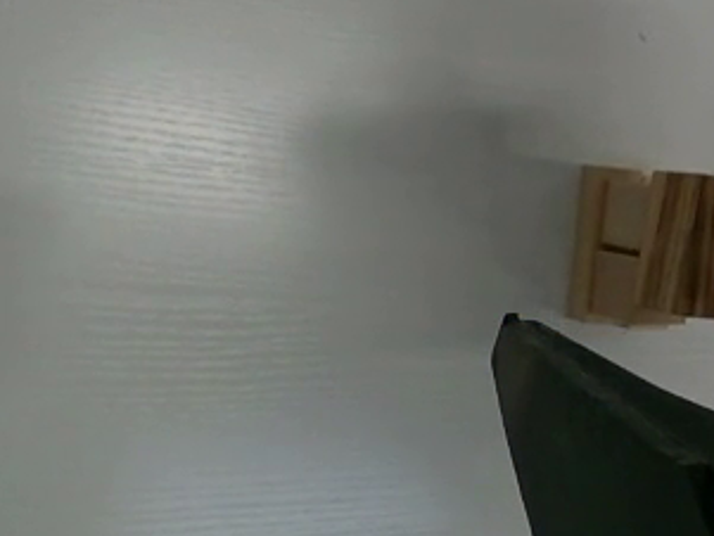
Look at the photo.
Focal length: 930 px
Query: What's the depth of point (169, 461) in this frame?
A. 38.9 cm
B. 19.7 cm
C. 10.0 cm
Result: A.
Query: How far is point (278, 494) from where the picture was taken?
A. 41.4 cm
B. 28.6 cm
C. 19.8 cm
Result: A.
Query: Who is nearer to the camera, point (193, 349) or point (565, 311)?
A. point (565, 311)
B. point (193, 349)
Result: B.
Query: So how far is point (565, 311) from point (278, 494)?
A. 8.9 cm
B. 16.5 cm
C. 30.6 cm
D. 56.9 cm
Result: B.
